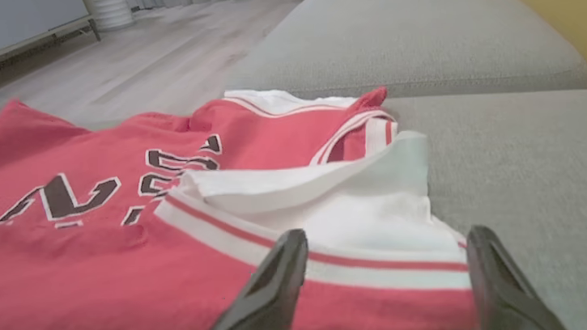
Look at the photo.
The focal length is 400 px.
**Check the photo: how much farther is pixel (117, 138) than pixel (96, 293), in inches?**
About 6 inches

**Of the two, pixel (8, 248) and pixel (346, 207), which one is farther back?**
Pixel (8, 248)

**What distance is pixel (321, 62) from the camera at, in inches?**
About 23 inches

**Depth to pixel (248, 157), please. Report lengths in inches.**
About 12 inches

**Any idea how far pixel (526, 40) is from pixel (117, 138), in inches?**
About 21 inches

**Could you estimate how far pixel (526, 40) is from the camera, in inches?**
About 21 inches

